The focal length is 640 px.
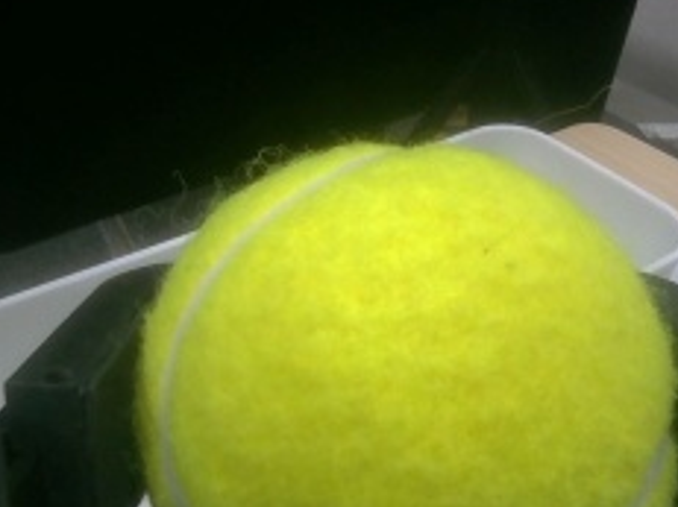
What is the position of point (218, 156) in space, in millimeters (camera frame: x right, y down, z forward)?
(-233, -187, 1232)

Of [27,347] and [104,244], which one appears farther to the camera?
[104,244]

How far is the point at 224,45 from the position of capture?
108.5 cm

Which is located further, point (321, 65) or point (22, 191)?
point (321, 65)

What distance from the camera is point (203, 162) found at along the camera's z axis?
1224mm

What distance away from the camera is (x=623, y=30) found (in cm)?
127.6

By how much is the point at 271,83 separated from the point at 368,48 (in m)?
0.21

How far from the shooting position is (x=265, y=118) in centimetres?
122.7

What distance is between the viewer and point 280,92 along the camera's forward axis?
1.20 meters

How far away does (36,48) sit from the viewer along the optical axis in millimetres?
942

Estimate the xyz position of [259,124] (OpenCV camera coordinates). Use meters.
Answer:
(-0.153, -0.249, 1.232)

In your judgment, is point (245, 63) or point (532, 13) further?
point (532, 13)

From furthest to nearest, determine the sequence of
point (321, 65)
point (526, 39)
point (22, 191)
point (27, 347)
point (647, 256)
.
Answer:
point (526, 39)
point (321, 65)
point (22, 191)
point (647, 256)
point (27, 347)

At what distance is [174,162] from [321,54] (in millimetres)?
341

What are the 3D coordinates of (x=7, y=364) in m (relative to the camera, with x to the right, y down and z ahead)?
(-0.105, 0.035, 0.198)

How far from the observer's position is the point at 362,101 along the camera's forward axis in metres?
1.32

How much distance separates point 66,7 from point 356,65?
1.785ft

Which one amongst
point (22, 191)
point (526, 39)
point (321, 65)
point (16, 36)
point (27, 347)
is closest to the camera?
point (27, 347)

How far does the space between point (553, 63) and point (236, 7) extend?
0.70m

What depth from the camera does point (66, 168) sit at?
107.7 centimetres

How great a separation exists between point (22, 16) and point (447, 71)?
84.3 centimetres

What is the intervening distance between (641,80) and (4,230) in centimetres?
184.5

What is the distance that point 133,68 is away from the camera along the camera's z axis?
1.03 metres
